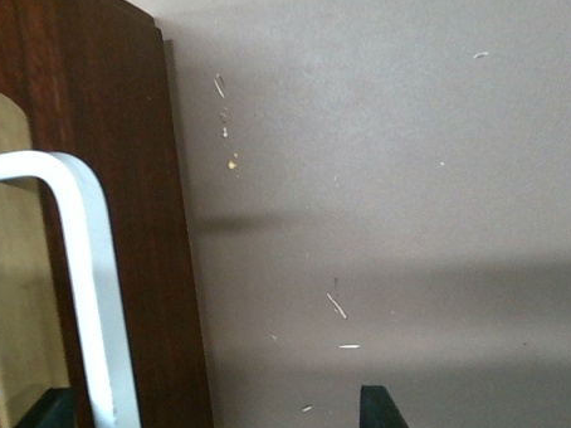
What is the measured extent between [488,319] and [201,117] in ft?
0.627

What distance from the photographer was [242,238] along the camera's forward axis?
28.7 centimetres

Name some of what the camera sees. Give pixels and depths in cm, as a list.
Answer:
- handle (99, 310): 14.0 cm

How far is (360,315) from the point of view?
10.82 inches

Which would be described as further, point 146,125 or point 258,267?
point 258,267

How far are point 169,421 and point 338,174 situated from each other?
0.514 ft

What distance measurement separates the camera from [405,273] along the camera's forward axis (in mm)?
266

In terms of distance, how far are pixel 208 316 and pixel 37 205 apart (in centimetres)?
16.1

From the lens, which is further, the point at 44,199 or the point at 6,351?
the point at 44,199

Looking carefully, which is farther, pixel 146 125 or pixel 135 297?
pixel 146 125

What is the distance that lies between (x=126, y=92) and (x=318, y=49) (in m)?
0.104

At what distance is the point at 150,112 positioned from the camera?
0.854ft

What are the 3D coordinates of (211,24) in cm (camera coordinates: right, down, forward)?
(-4.3, -10.9, 27.7)

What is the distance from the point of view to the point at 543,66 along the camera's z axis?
9.39 inches

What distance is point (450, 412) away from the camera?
10.55 inches

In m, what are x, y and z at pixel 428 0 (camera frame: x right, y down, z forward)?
(0.071, -0.106, 0.248)

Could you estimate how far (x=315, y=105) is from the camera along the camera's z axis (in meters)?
0.268

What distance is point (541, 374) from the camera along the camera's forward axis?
25.5 cm
